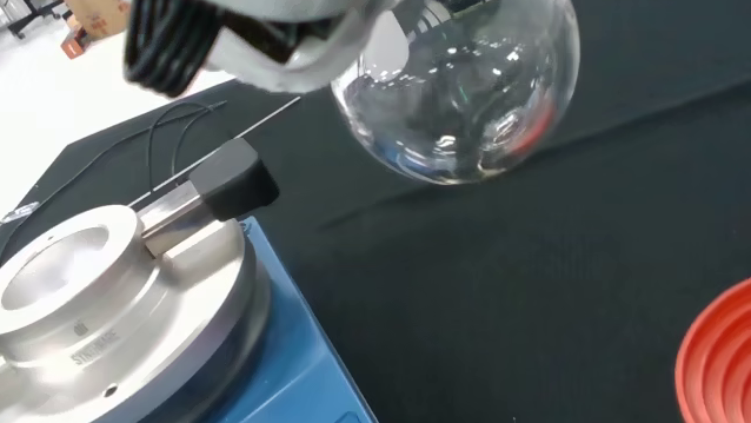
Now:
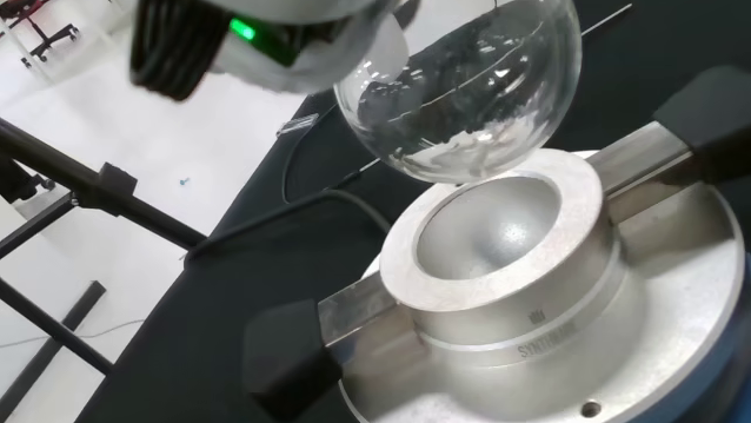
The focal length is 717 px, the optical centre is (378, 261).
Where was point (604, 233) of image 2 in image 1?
[138, 259]
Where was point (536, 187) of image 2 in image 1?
[101, 233]
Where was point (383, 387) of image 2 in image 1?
out of view
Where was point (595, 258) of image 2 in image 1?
[128, 280]
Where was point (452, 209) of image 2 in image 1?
[42, 257]
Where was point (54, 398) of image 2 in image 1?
out of view
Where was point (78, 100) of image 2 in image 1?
out of view
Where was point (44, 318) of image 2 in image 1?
out of view
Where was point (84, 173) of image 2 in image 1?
out of view
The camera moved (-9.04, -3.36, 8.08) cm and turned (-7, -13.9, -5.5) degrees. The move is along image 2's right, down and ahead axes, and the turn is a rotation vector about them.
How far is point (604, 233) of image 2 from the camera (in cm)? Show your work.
Match in image 1: (138, 259)
Lens distortion: small
Without the rotation = (138, 259) rotated by (7, 13.9, 5.5) degrees = (324, 159)
Parallax in x = 324 - 604 = -280 px
Pixels from centre = 324 - 378 = -54 px
Depth = (focal length * move right - pixels from centre * move ahead) / parallax = (717 * (-9.04) - (-54) * 8.08) / (-280) = (-6481.68 - (-436.32)) / (-280) = -6045.36 / (-280) = 21.6 cm
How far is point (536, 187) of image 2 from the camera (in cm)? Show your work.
Match in image 1: (101, 233)
Lens distortion: small
Without the rotation = (101, 233) rotated by (7, 13.9, 5.5) degrees = (292, 131)
Parallax in x = 292 - 536 = -244 px
Pixels from centre = 292 - 378 = -86 px
Depth = (focal length * move right - pixels from centre * move ahead) / parallax = (717 * (-9.04) - (-86) * 8.08) / (-244) = (-6481.68 - (-694.88)) / (-244) = -5786.8 / (-244) = 23.7 cm
